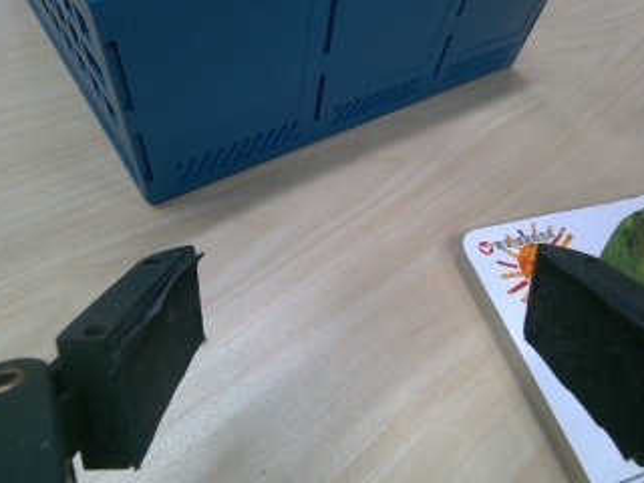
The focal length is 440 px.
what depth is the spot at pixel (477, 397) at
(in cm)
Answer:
~16.2 cm
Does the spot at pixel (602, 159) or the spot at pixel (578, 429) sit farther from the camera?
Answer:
the spot at pixel (602, 159)
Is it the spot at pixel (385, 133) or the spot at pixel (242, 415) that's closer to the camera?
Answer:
the spot at pixel (242, 415)
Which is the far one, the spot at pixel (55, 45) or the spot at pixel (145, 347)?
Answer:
the spot at pixel (55, 45)
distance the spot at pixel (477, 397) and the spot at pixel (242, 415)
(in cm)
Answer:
~8.6 cm
